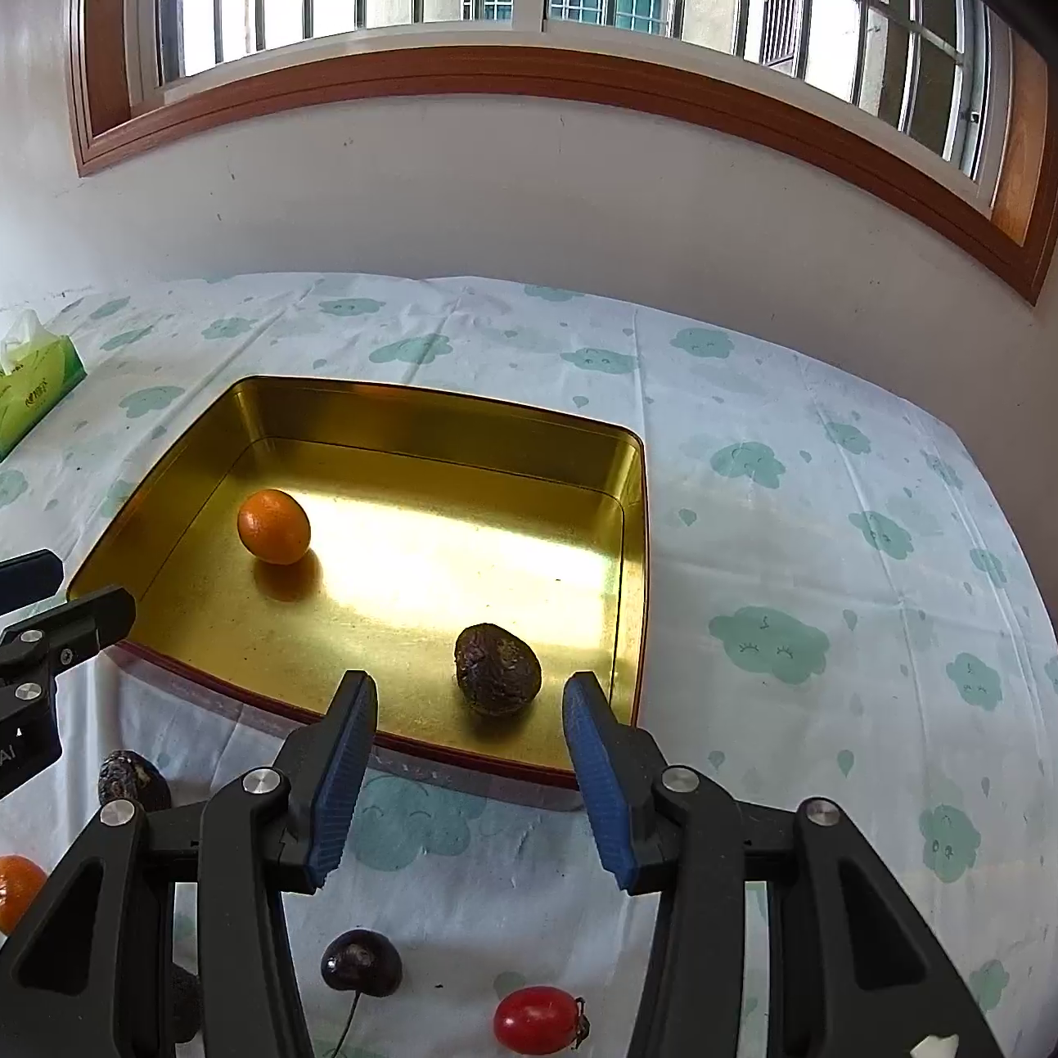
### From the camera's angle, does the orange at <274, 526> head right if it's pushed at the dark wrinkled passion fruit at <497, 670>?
Yes.

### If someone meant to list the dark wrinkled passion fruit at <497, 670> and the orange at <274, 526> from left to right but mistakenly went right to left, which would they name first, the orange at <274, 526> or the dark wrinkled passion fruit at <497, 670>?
The dark wrinkled passion fruit.

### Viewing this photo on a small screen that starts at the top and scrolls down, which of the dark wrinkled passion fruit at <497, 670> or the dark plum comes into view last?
The dark plum.

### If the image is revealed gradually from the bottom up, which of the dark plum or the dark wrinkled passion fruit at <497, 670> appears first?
The dark plum.

